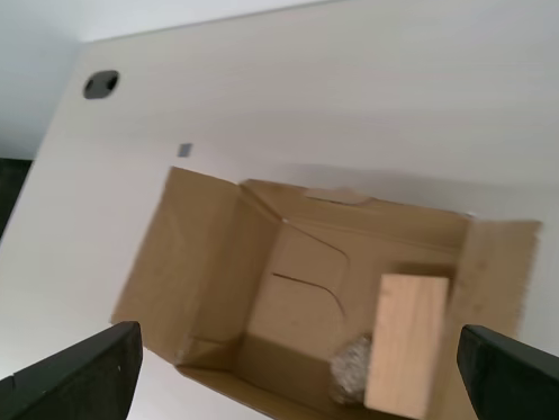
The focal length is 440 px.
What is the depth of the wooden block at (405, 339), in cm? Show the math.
Actual span ≈ 12.3 cm
Endpoints: (394, 413), (416, 276)
Span in pixels = √((416 - 394)² + (413 - 276)²) = 139 px
Depth = focal length · actual span / span in pixels = 440 · 12.3 / 139 = 38.9 cm
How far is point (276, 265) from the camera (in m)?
0.520
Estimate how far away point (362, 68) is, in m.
0.545
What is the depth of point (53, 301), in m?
0.719
